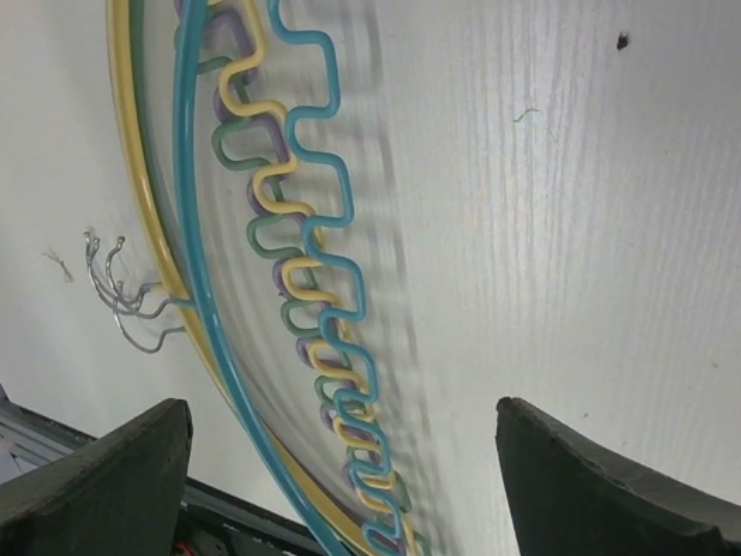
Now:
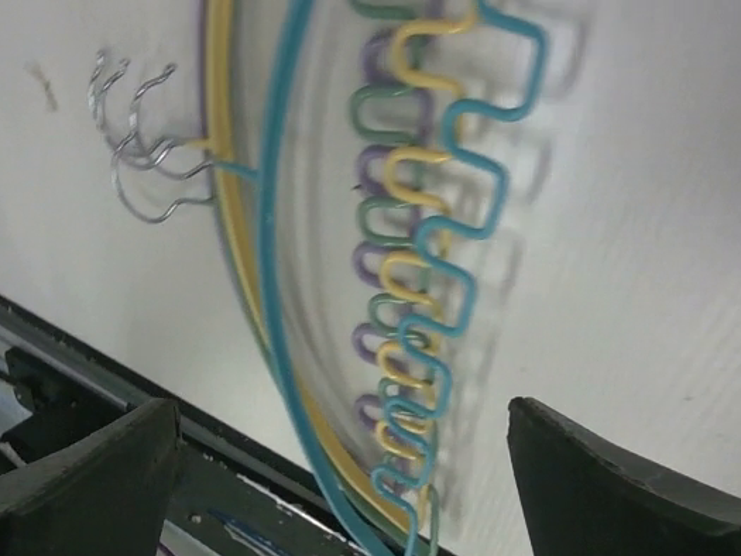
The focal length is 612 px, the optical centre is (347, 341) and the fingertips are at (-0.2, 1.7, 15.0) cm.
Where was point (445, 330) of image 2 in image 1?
[365, 398]
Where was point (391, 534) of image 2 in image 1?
out of view
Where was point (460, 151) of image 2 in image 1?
[324, 255]
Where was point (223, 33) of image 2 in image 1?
[145, 207]
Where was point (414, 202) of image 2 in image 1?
[309, 301]
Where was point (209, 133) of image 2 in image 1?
[158, 281]
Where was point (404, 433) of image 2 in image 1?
[372, 491]
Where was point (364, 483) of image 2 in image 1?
[358, 537]
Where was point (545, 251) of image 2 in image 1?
[427, 317]
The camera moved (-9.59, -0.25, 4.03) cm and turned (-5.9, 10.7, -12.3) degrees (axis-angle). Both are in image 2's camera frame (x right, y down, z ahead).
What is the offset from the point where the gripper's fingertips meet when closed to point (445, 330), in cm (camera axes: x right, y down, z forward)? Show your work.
Same point in image 1: (365, 398)
Lens distortion: small
With the camera's turn undone = (365, 398) rotated by (5.9, -10.7, 12.3) degrees = (245, 326)
Shift in x = 245 - 445 = -200 px
Pixels from centre = 245 - 347 = -102 px
Depth = (focal length * move right - pixels from centre * move ahead) / shift = (612 * (-9.59) - (-102) * 4.03) / (-200) = (-5869.08 - (-411.06)) / (-200) = -5458.02 / (-200) = 27.3 cm
Right of the camera = (x - centre x) * depth / focal length = (445 - 347) * 27.3 / 612 = 4.4 cm
Down from the camera = (y - centre y) * depth / focal length = (330 - 341) * 27.3 / 612 = -0.5 cm
Offset = (right, down, depth) - fingertips = (4.4, -0.5, 27.3) - (-0.2, 1.7, 15.0) = (4.6, -2.2, 12.3) cm
Between the fingers? no
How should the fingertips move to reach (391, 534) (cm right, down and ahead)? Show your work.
Same point in image 1: out of view, so can't triangulate
Depth by eye ~ 36.4 cm
Right of the camera = (x - centre x) * depth / focal length = (391 - 347) * 36.4 / 612 = 2.6 cm
Down from the camera = (y - centre y) * depth / focal length = (534 - 341) * 36.4 / 612 = 11.5 cm
Offset = (right, down, depth) - fingertips = (2.6, 11.5, 36.4) - (-0.2, 1.7, 15.0) = (2.8, 9.8, 21.4) cm
Between the fingers? no
